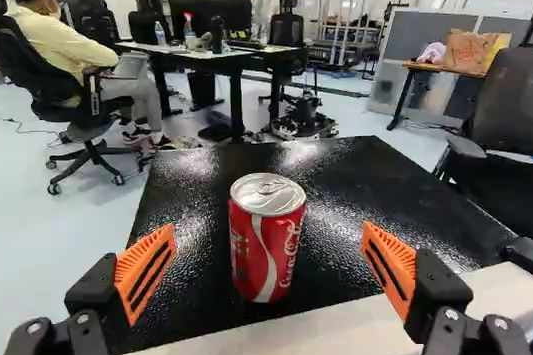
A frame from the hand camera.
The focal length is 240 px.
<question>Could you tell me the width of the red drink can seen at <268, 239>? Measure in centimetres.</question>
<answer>Maybe 5.4 centimetres.</answer>
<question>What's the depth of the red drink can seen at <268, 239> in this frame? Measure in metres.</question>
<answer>I'd estimate 0.170 metres.</answer>
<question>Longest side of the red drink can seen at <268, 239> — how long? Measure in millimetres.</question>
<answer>It comes to about 111 millimetres.</answer>
